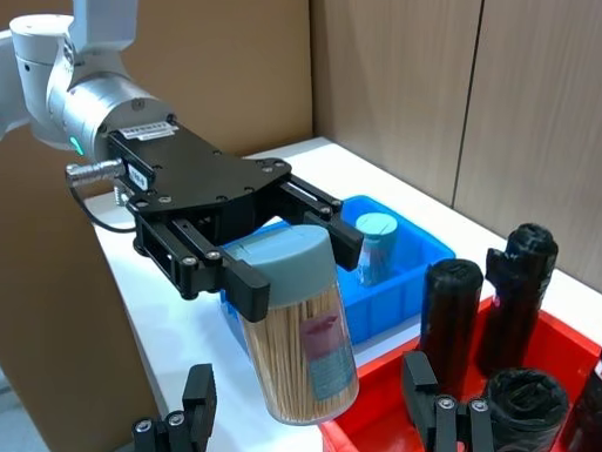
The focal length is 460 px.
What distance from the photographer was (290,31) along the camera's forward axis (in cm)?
87.4

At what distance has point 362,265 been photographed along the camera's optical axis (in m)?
0.564

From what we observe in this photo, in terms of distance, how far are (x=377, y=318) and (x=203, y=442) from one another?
0.369 meters

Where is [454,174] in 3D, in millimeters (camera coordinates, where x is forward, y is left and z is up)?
(701, -233, 78)

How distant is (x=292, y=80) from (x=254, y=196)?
75.0 centimetres

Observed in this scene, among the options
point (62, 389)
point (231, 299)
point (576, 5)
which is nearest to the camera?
point (231, 299)

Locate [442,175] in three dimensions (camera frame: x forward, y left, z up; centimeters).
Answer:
(72.3, -22.2, 7.9)

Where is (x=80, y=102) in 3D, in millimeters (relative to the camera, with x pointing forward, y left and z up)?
(274, 132, 74)

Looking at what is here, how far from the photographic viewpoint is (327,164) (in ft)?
2.902

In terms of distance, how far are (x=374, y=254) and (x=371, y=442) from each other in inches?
8.41

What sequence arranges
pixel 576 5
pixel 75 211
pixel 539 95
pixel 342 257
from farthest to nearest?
1. pixel 75 211
2. pixel 539 95
3. pixel 576 5
4. pixel 342 257

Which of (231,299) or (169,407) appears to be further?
(169,407)

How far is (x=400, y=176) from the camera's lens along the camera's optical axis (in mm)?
814

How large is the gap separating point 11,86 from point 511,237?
1.388 ft

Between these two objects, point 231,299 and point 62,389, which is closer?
point 231,299

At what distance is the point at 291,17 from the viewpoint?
86.2cm

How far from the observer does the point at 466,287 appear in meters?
0.328

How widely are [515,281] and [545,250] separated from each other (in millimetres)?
35

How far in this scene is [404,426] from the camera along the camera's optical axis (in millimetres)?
409

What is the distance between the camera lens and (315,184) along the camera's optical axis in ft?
2.698

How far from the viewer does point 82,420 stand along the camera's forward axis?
0.997m

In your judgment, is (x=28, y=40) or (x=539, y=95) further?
(x=539, y=95)

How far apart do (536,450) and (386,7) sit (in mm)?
655
